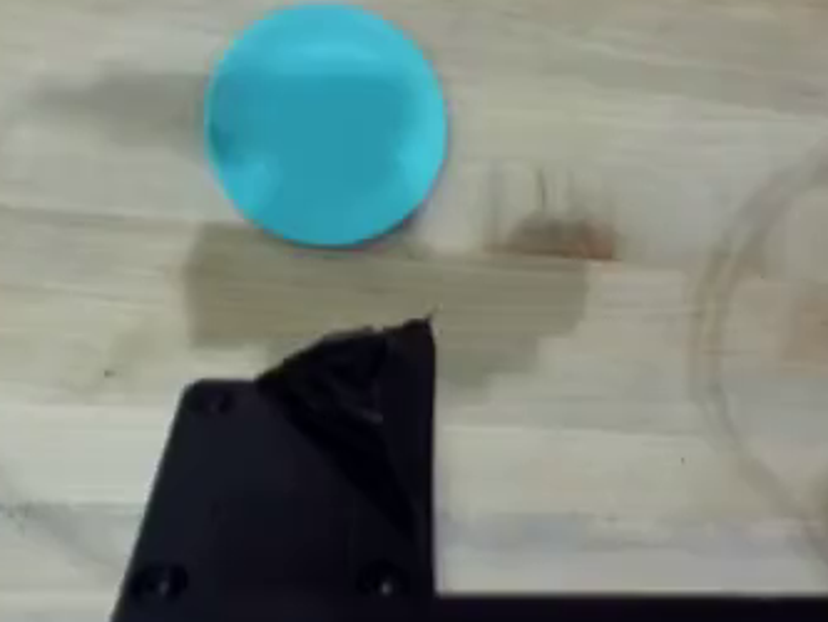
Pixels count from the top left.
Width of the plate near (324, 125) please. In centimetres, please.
11.6 centimetres

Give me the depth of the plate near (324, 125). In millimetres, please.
436 millimetres

